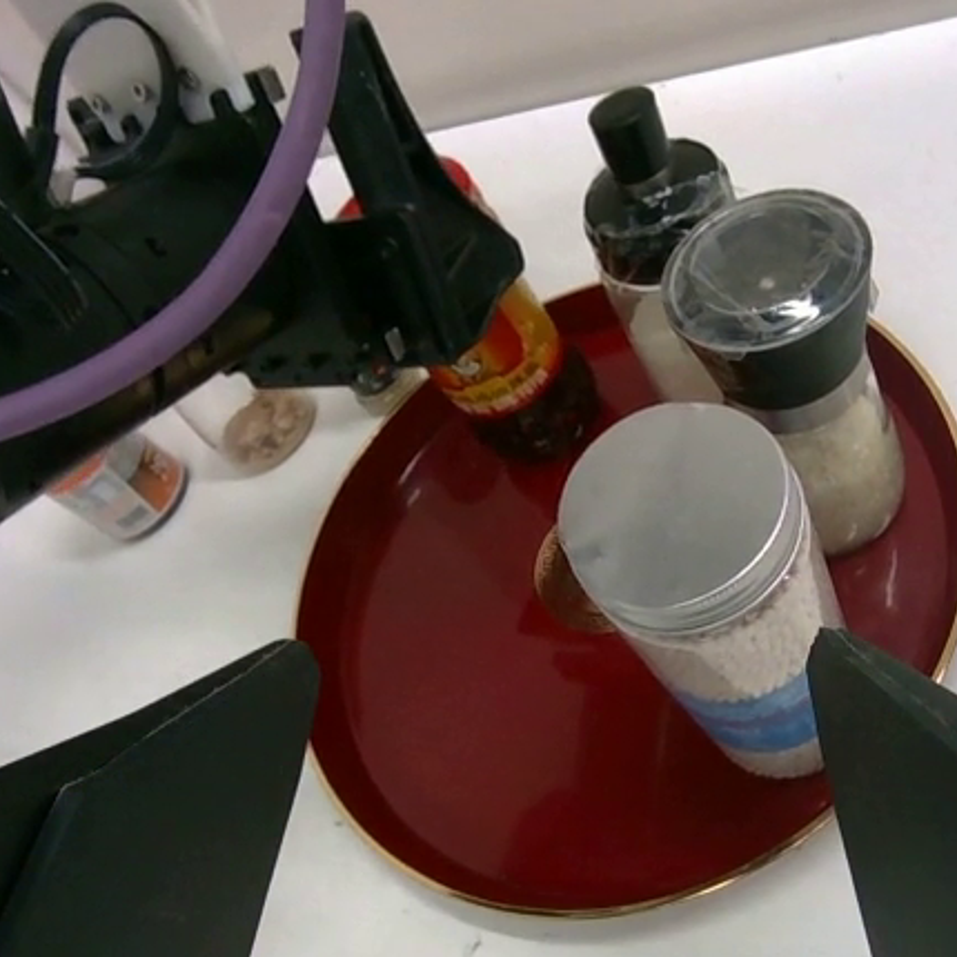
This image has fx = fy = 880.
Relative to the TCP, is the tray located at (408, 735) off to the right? No
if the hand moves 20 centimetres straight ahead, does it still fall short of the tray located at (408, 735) No
